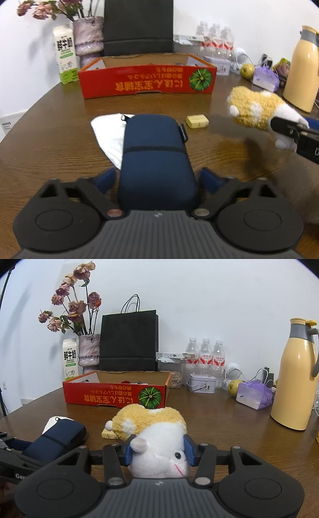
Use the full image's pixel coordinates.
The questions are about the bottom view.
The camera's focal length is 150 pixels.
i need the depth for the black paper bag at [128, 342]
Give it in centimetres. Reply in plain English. Along the camera's viewing axis, the black paper bag at [128, 342] is 56.4 cm out.
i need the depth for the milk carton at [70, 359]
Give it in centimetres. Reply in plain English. Along the camera's viewing axis, the milk carton at [70, 359] is 56.7 cm out.
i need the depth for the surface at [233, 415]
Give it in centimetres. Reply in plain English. Along the camera's viewing axis, the surface at [233, 415] is 37.4 cm out.
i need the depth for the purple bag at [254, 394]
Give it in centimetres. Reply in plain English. Along the camera's viewing axis, the purple bag at [254, 394] is 41.1 cm out.
